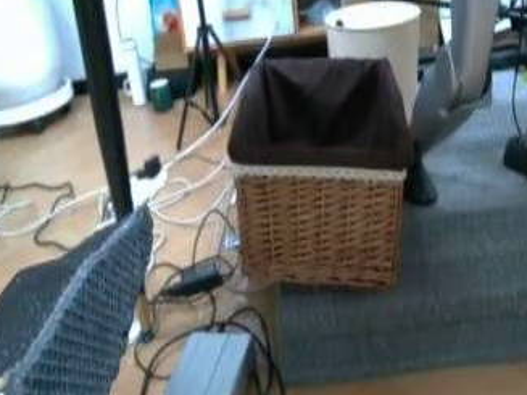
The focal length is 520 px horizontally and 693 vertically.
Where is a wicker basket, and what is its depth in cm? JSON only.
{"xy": [316, 223], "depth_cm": 94.8}
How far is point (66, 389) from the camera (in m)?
0.08
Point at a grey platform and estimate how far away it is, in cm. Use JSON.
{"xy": [506, 278], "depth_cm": 98.1}
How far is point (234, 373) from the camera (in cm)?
96.8
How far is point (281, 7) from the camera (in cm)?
222.1
